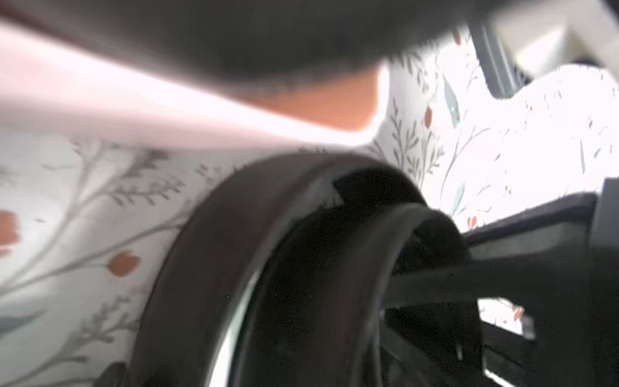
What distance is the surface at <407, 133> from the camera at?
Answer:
0.195 m
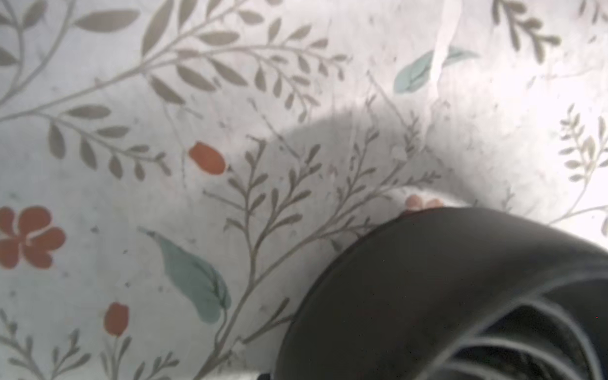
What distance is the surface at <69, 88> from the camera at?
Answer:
0.075 m
